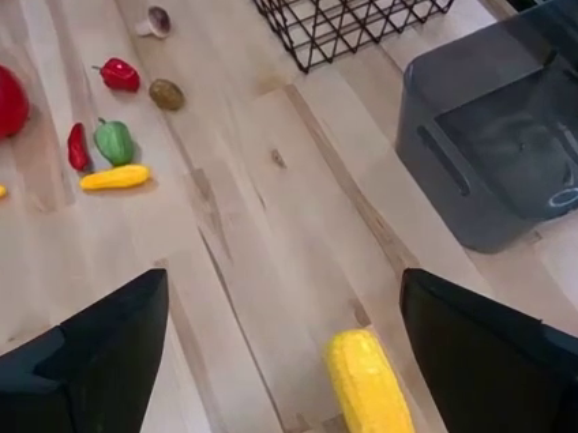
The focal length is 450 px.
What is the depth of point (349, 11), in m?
0.439
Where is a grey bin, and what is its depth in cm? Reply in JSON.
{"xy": [529, 125], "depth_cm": 36.9}
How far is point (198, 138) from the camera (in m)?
0.395
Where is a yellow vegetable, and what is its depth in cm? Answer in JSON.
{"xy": [370, 398], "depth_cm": 26.6}
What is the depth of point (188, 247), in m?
0.352
